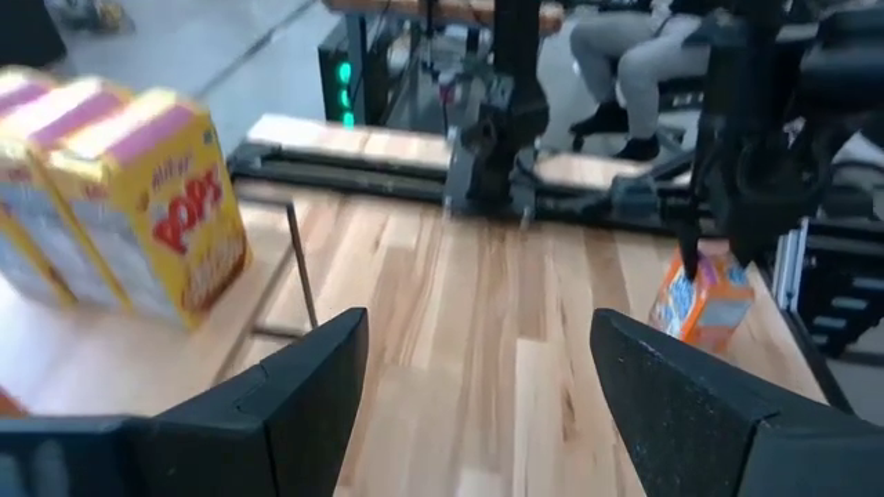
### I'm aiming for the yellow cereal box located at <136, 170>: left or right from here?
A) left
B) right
A

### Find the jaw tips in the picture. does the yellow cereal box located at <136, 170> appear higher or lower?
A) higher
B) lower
A

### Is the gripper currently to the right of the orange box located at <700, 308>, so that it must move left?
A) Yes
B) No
B

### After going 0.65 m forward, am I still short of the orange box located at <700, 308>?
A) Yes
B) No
B

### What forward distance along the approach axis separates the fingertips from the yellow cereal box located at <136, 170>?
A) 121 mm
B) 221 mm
A

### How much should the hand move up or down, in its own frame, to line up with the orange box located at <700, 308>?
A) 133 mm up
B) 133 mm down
B

